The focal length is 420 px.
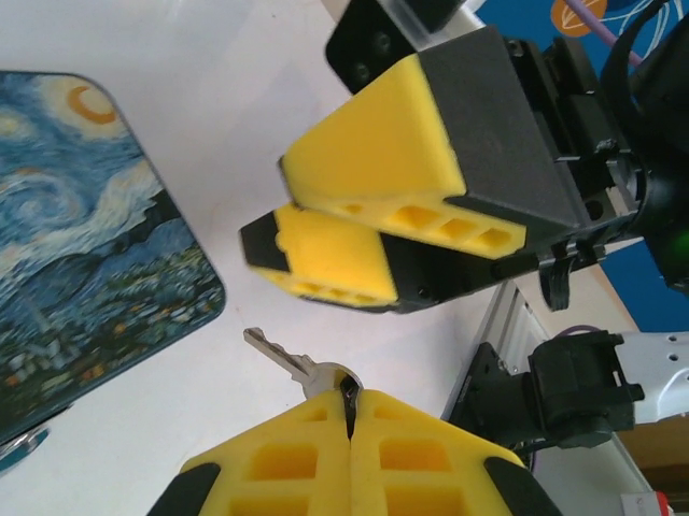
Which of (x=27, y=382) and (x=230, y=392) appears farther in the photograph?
(x=230, y=392)

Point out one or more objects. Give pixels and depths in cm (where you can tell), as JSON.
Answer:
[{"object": "bench", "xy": [215, 65], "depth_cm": 38.7}, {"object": "key", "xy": [289, 363]}, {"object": "painted tin", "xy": [86, 247], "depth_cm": 16.1}]

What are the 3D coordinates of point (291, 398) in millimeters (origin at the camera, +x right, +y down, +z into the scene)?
(-37, 97, 291)

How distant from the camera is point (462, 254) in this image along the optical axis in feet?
0.522

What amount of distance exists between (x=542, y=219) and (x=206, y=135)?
0.303 metres

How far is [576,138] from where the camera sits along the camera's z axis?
11.8 cm

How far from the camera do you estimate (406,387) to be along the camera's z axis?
15.17 inches

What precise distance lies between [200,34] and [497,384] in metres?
0.446

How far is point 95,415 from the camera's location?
0.205m

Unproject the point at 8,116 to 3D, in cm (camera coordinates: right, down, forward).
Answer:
(-12.9, -5.4, 16.1)

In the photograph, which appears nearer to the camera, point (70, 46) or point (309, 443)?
point (309, 443)

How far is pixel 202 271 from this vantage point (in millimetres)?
194

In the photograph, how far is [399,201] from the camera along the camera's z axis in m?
0.093

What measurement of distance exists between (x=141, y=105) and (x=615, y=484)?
31.90 inches

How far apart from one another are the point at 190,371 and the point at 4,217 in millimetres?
133

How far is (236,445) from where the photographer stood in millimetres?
68

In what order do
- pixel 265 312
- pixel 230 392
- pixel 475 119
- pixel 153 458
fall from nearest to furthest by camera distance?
pixel 475 119
pixel 153 458
pixel 230 392
pixel 265 312

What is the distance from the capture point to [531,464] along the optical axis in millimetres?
466
